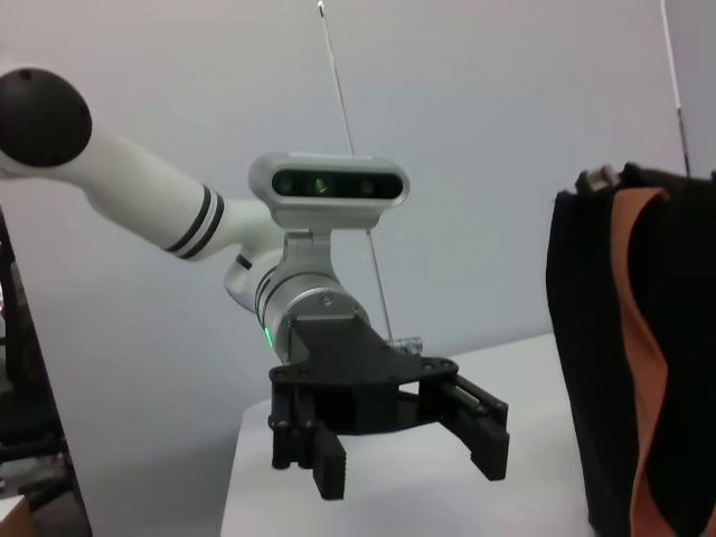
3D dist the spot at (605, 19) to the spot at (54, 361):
75.6 centimetres
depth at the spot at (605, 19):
81.2 centimetres
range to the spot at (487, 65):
80.1 centimetres
